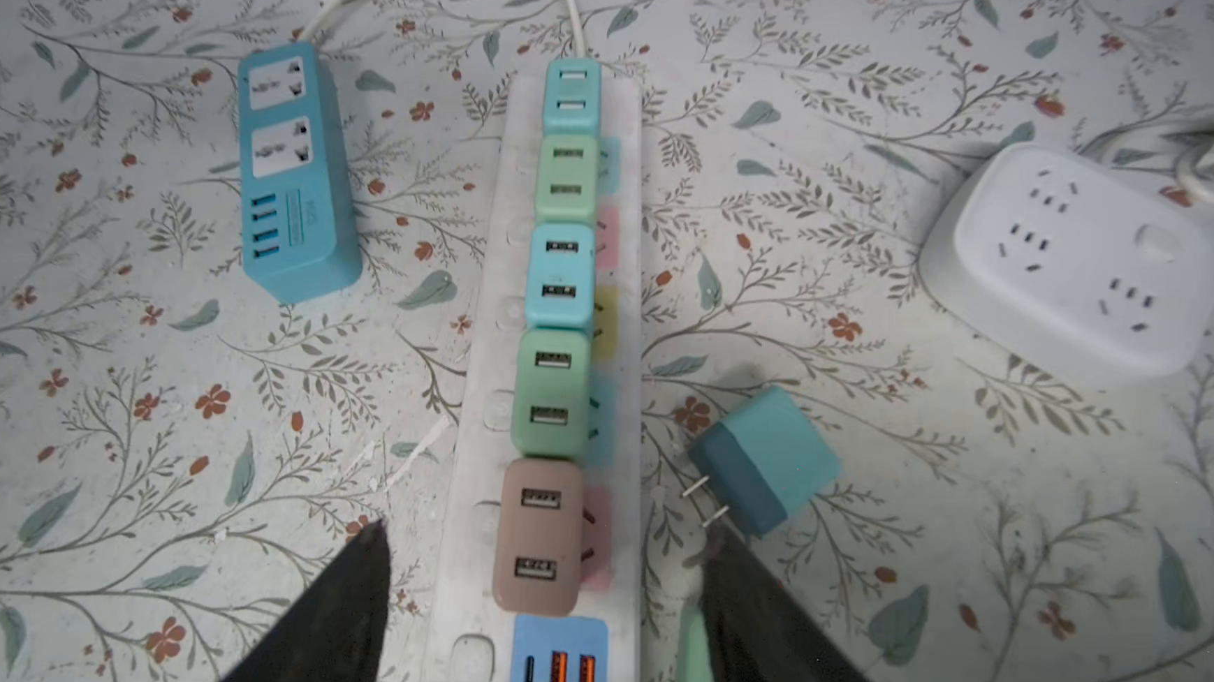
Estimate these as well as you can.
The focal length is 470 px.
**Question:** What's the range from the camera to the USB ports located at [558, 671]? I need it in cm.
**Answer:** 16.6 cm.

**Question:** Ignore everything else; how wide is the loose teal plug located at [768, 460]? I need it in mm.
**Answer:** 49 mm.

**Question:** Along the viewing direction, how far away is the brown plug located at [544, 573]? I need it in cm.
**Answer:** 14.0 cm.

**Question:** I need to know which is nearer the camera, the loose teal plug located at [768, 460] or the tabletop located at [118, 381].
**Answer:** The loose teal plug.

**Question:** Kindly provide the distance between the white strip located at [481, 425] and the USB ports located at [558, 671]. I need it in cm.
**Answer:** 8.6 cm.

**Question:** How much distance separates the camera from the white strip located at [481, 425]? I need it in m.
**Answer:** 0.203 m.

